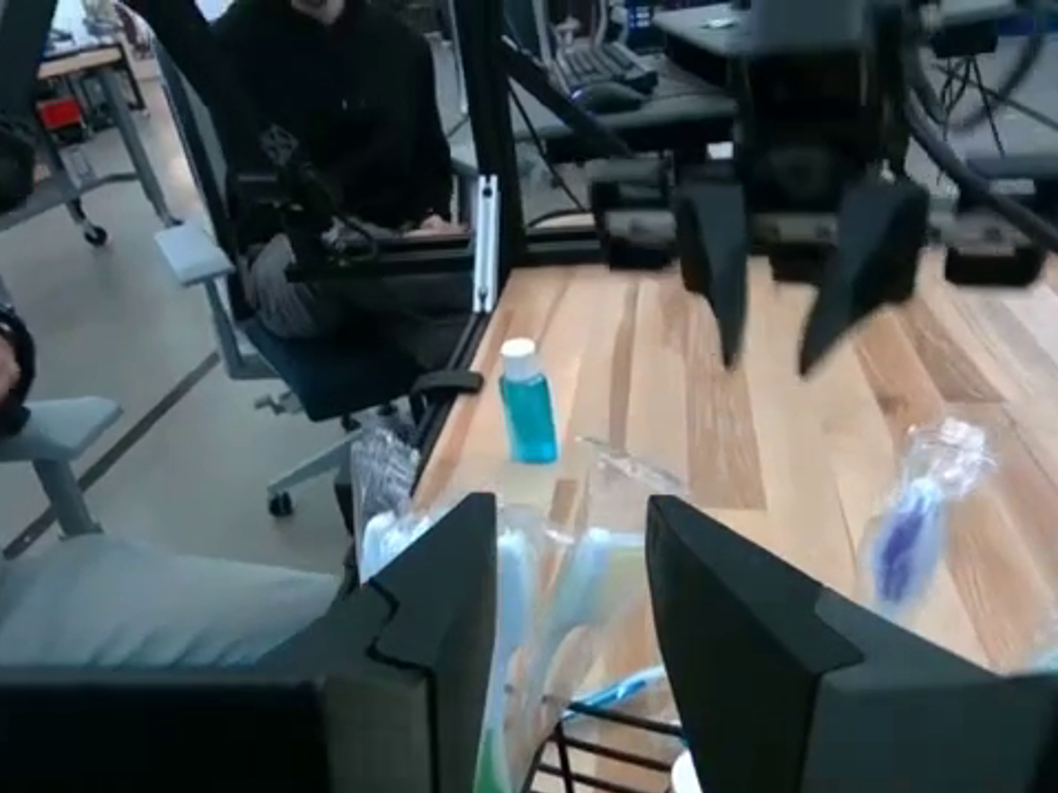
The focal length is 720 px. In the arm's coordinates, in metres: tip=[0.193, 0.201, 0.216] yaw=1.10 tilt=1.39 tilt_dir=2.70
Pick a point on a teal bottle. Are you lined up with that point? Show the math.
Teal bottle: pixel (526, 414)
Where the gripper would land if it went straight down: below the picture
Error right in the picture: about -0.025 m
Error up in the picture: about 0.334 m
Picture right, in the arm's axes = (cos(yaw), sin(yaw)) = (cos(1.10), sin(1.10)) = (0.454, 0.891)
Picture up, in the arm's axes = (-sin(yaw), cos(yaw)) = (-0.891, 0.454)
Move = error right * picture right + error up * picture up = -0.025 * (0.454, 0.891) + 0.334 * (-0.891, 0.454) = (-0.309, 0.129) m
Goal = tip + move = (0.193, 0.201) + (-0.309, 0.129) = (-0.116, 0.330) m
Length of the move = sqrt((-0.309)^2 + 0.129^2) = 0.335 m
Lined up (within 0.02 m)? 0.335 >= 0.02, so no
